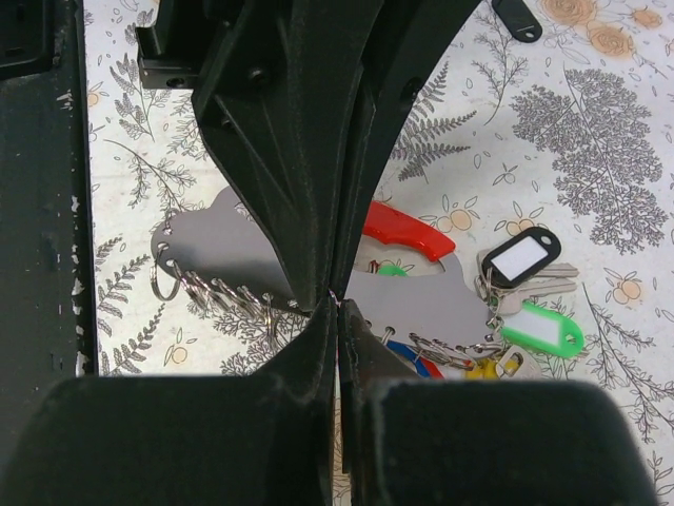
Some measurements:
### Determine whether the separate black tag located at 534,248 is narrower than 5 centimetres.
yes

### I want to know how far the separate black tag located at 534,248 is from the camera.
218 millimetres

